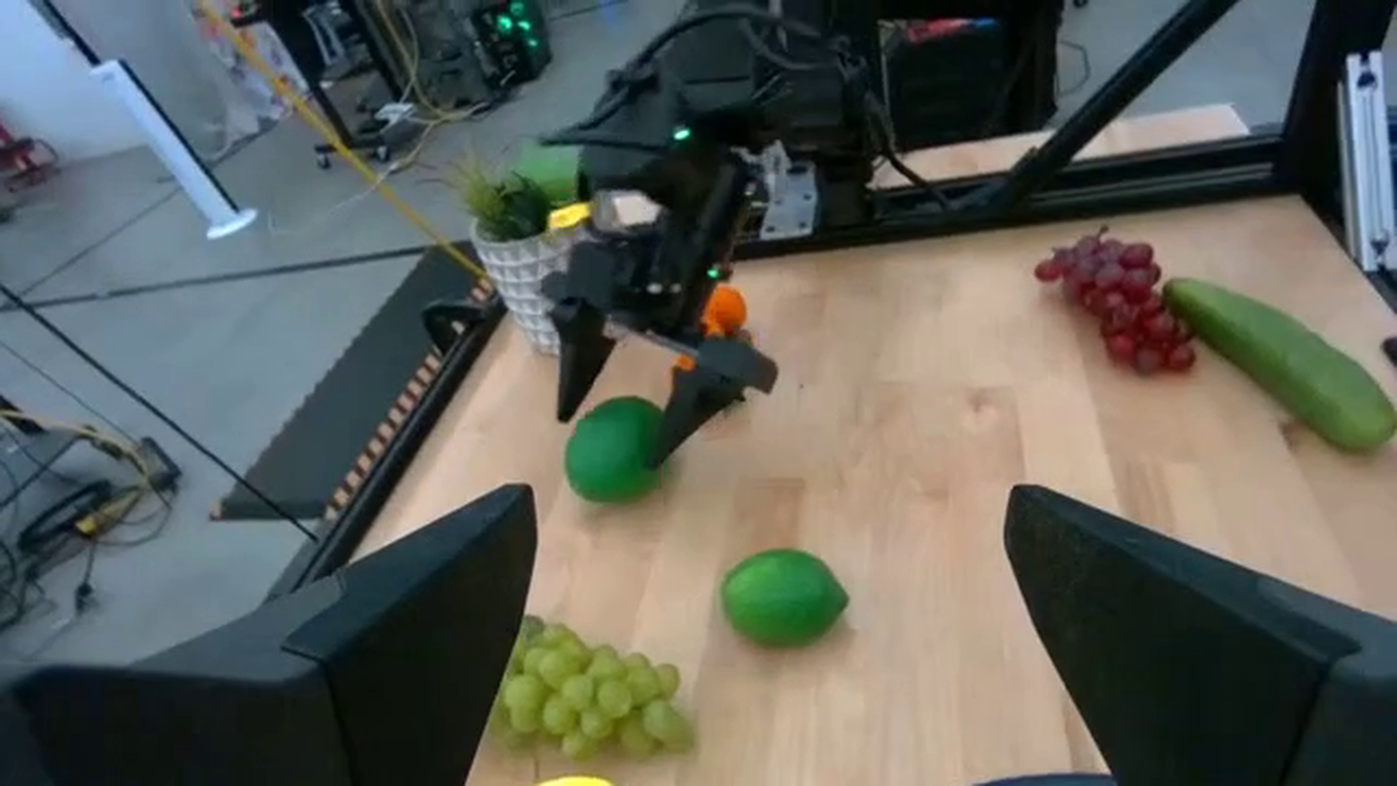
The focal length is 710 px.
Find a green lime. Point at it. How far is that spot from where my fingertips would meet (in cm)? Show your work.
Where the fingertips would meet: pixel (769, 523), depth ~ 11.0 cm
Green lime: pixel (782, 592), depth ~ 38.2 cm
Ahead = object depth - fingertip depth = 38.2 - 11.0 = 27.2 cm
Right of the fingertips ~ 3.3 cm
Down from the fingertips ~ 8.5 cm
Straight-line distance = sqrt(ahead**2 + right**2 + down**2) = sqrt(27.2**2 + 3.3**2 + 8.5**2) = 28.7 cm
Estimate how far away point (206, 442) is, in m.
2.473
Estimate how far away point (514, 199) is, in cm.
59.0
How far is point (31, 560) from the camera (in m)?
2.197
